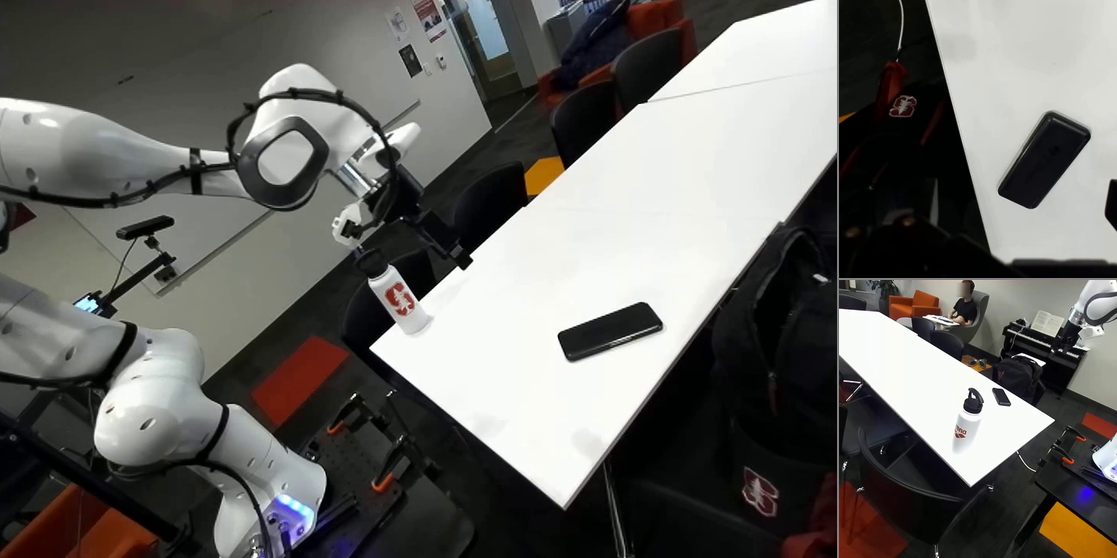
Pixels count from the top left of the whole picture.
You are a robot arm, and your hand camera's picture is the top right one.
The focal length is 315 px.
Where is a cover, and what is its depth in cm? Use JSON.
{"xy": [1039, 166], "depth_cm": 56.3}
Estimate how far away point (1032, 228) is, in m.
0.663
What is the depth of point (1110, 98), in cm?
49.6
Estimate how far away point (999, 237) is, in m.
0.694
